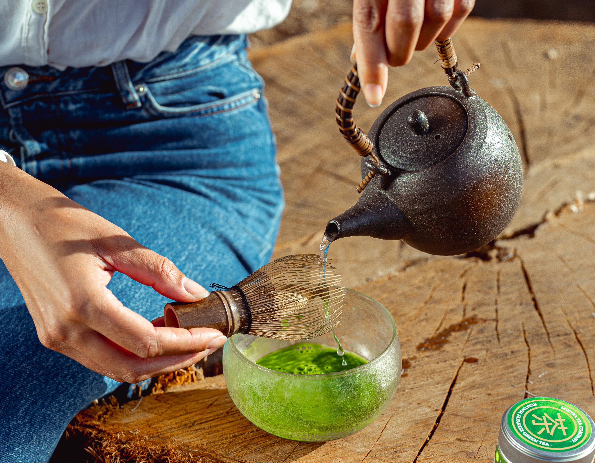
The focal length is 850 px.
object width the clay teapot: 13.2 centimeters
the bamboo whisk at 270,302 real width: 4.7 centimeters
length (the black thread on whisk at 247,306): 3.0 centimeters
